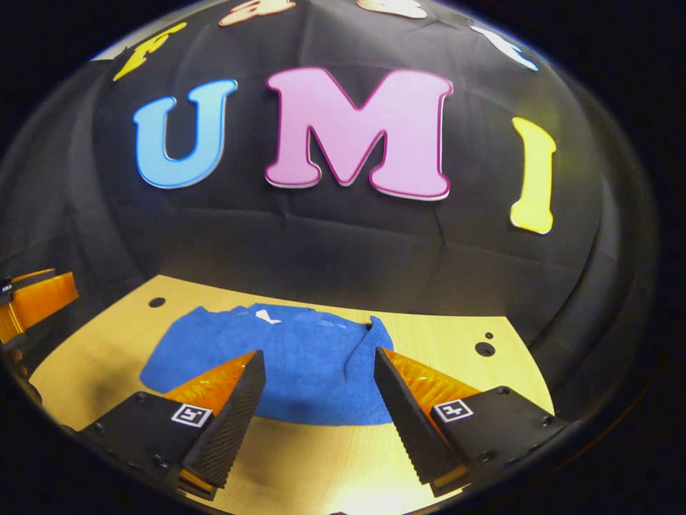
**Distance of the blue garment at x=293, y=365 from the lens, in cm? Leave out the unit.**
35.5

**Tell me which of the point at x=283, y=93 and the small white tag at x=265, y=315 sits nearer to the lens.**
point at x=283, y=93

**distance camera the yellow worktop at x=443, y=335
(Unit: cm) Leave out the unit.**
47.0

